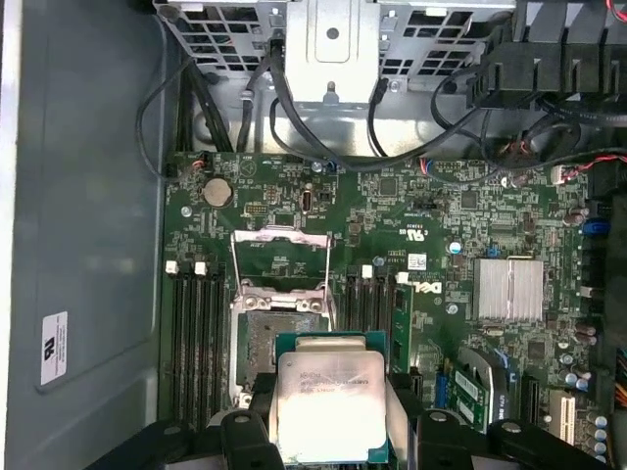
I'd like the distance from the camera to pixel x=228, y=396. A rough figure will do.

about 28cm

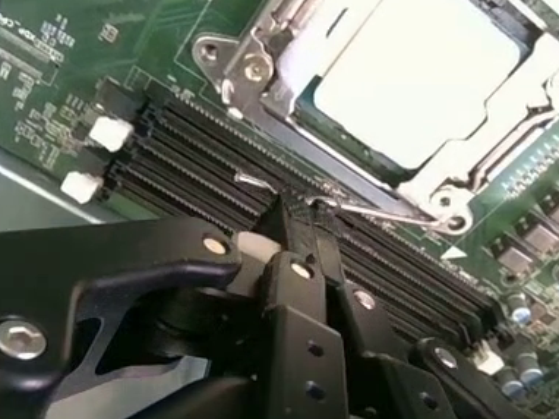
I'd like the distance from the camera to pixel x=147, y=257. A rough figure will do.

about 10cm

